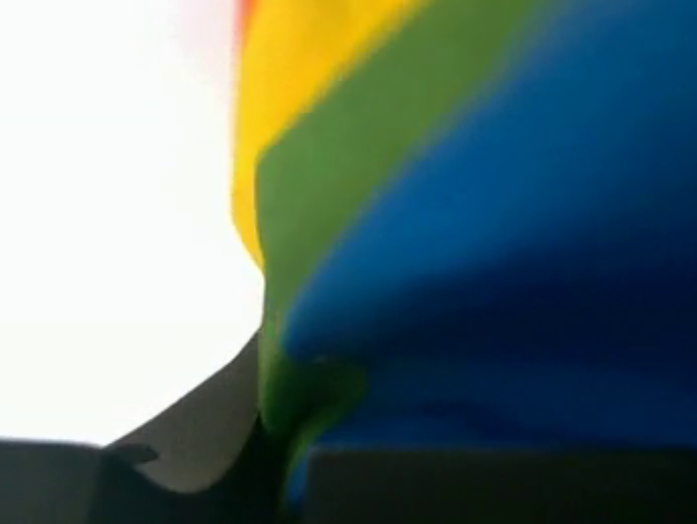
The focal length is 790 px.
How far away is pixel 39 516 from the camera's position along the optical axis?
33 millimetres

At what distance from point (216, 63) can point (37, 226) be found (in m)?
0.073

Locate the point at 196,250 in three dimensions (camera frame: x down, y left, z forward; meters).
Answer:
(-0.003, 0.045, 0.234)

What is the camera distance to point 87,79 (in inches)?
9.17

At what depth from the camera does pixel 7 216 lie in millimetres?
238

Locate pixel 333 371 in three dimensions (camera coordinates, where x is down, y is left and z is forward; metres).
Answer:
(0.014, 0.002, 0.104)

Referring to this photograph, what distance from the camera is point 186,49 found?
230 millimetres

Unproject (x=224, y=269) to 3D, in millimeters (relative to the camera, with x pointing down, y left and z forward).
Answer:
(2, 36, 233)

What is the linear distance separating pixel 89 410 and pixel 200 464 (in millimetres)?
181

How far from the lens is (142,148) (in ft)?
0.764

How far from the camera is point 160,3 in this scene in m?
0.230

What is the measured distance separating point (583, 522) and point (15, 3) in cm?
24.6

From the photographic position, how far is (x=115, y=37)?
231 millimetres

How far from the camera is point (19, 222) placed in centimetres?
23.8

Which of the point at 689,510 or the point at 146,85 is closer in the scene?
the point at 689,510

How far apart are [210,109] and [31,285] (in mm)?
76

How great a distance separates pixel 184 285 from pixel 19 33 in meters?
0.092

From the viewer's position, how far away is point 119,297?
0.776ft

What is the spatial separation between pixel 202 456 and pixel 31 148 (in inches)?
7.40
